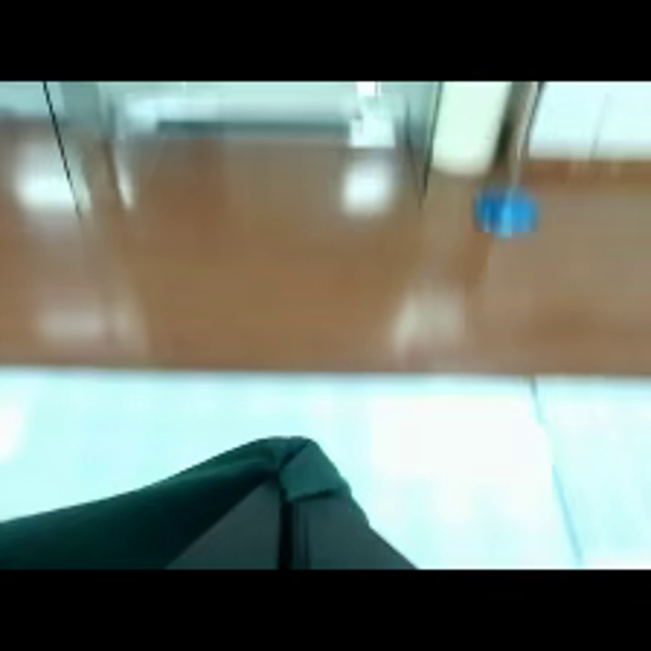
nearest to cam (the point at [475, 280]|the point at [582, 533]): the point at [582, 533]
the point at [193, 283] observed depth: 95.5 cm
the point at [329, 408] → the point at [158, 274] length: 33.6 cm
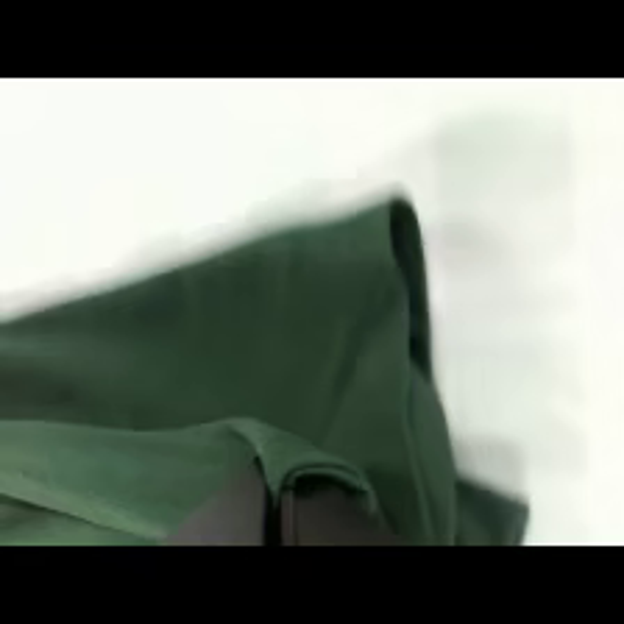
nearest to cam (the point at [527, 335]|the point at [82, 146]): the point at [527, 335]
the point at [405, 277] observed depth: 20.9 cm
the point at [586, 190] → the point at [488, 285] length: 3.7 cm
